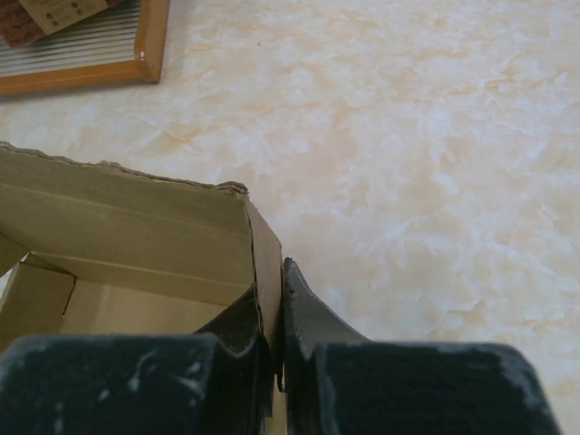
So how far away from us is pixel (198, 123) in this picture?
34.6 centimetres
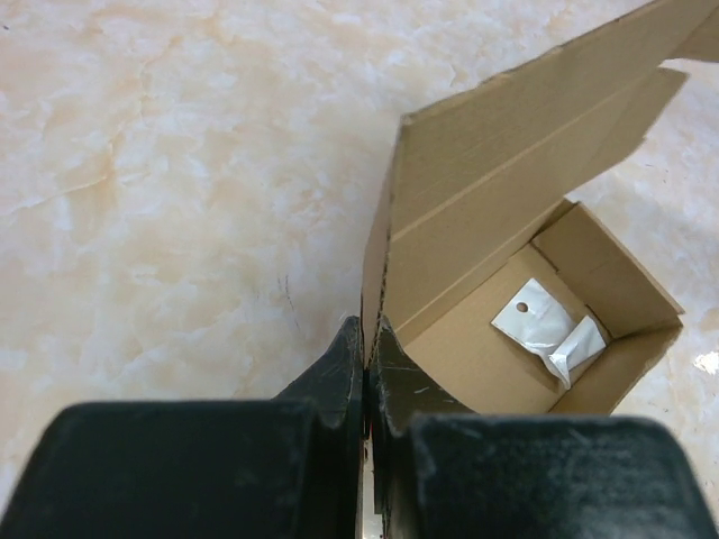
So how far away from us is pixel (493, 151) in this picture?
13.4 centimetres
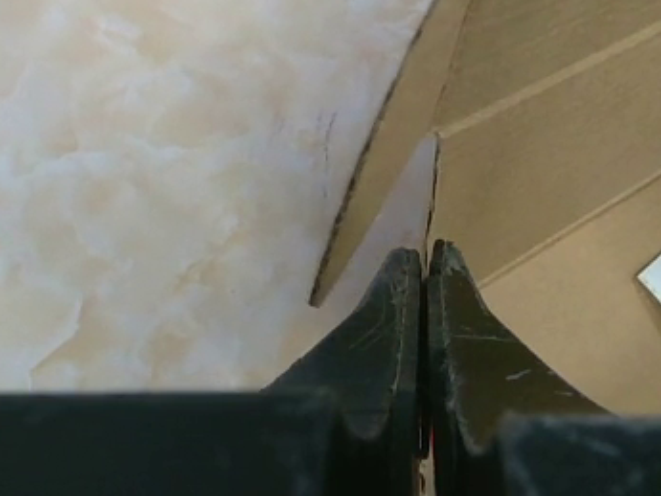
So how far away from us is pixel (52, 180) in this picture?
25.7 centimetres
